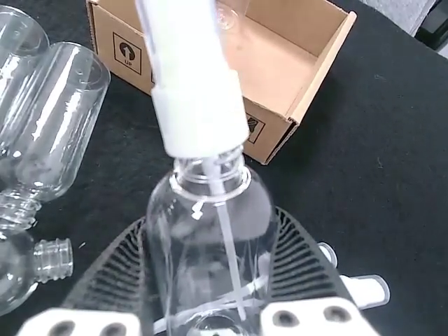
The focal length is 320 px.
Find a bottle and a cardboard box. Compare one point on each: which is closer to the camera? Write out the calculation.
Bottle: at (45, 138), depth ≈ 17.6 cm
Cardboard box: at (282, 54), depth ≈ 30.2 cm
Depths: 17.6 < 30.2
Answer: bottle
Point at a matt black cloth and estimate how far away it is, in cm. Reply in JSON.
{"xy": [360, 174], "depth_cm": 24.8}
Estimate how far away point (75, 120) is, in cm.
18.9
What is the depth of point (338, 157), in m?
0.251
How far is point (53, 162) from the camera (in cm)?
17.5
